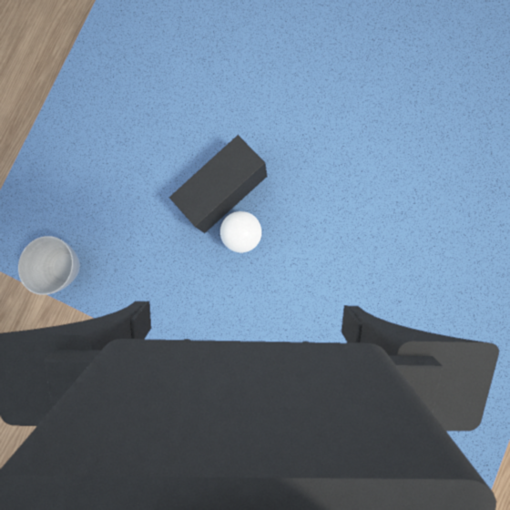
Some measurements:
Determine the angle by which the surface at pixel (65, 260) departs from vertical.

90°

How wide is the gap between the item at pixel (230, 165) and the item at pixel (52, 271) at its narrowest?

18.7 centimetres

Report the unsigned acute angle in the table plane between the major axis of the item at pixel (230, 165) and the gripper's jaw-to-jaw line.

43°

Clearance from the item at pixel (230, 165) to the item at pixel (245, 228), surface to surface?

1.6 centimetres

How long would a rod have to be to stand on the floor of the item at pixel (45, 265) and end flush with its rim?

4.9 centimetres

